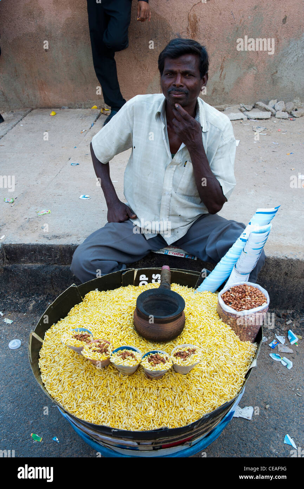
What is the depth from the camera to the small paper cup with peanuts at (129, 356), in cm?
174.9
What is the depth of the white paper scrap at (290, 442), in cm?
231.8
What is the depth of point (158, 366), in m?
1.71
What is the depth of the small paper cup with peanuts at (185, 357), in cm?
178.2
